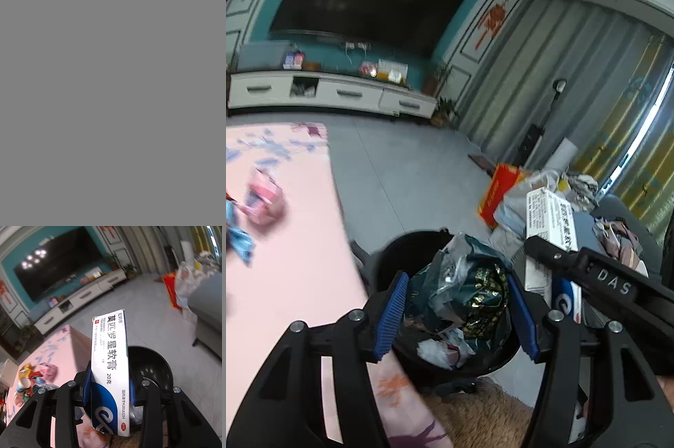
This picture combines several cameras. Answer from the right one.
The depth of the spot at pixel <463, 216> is 118 centimeters.
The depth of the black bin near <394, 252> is 28 centimeters.
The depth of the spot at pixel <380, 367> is 16 centimeters.
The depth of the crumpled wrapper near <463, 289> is 10 centimeters.
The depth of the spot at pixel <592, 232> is 77 centimeters.
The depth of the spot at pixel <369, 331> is 7 centimeters.
